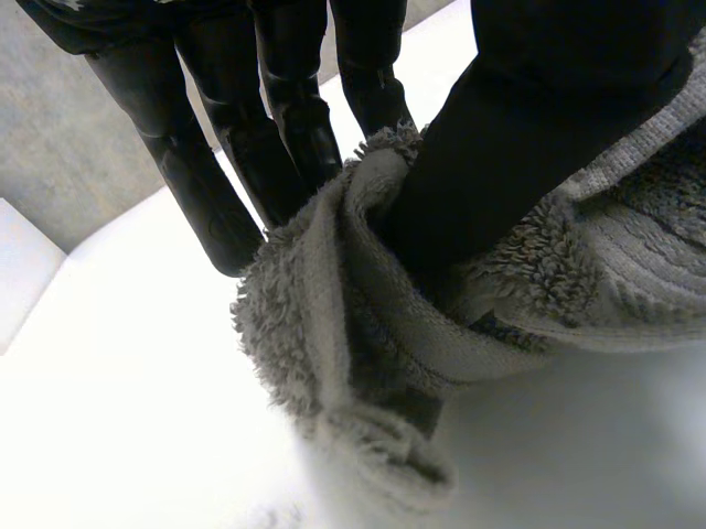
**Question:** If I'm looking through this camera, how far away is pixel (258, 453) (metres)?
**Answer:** about 0.160 metres

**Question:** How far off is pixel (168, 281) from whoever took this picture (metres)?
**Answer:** about 0.332 metres

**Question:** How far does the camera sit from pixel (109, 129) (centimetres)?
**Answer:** about 57.1 centimetres

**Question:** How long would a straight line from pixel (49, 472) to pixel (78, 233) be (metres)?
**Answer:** about 0.488 metres

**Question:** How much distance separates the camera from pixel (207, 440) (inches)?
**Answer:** about 7.0 inches

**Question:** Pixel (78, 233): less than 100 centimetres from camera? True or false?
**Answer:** true

